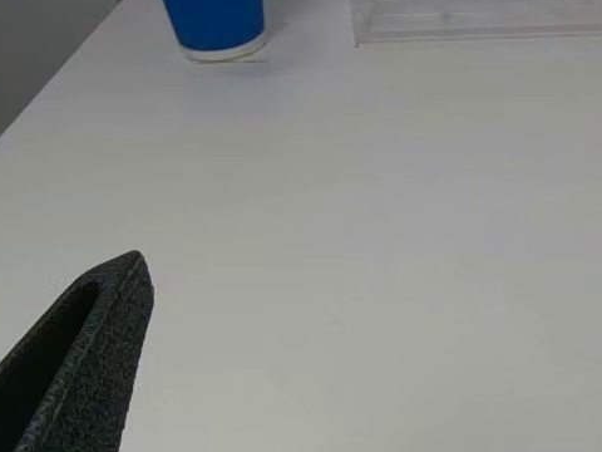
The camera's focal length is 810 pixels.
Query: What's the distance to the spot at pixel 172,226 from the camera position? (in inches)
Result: around 16.4in
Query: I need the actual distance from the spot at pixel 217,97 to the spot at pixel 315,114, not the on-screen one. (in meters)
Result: around 0.070m
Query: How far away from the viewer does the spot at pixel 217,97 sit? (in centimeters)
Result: around 52.2cm
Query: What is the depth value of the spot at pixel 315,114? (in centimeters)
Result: around 48.8cm
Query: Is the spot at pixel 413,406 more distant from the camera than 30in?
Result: no
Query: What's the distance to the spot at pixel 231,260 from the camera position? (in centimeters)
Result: around 38.6cm
